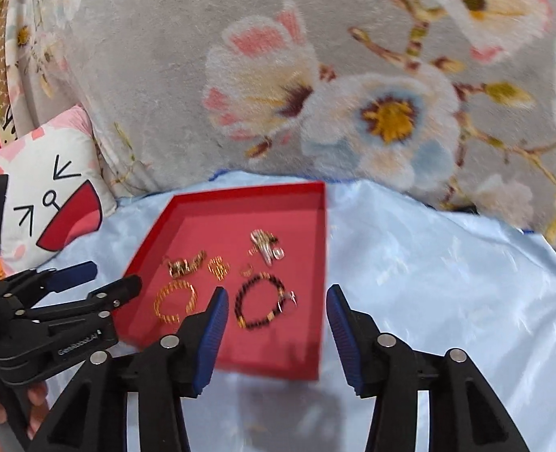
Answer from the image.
What's the camera's distance to point (241, 345)?
23.6 cm.
How far does point (241, 345) sit from point (230, 166)?
29.5 cm.
Tell which is farther away: point (403, 181) or point (483, 255).
Point (403, 181).
Compare point (261, 29) with point (206, 281): which one is closer to the camera?
Point (261, 29).
Checking: how far is point (207, 224) from my camera right now?
38.6 cm.
Where along the depth axis is point (230, 166), counting from the camera?
42.0 cm.
How far is it from point (206, 281) over to point (403, 181)?
30.2 cm.
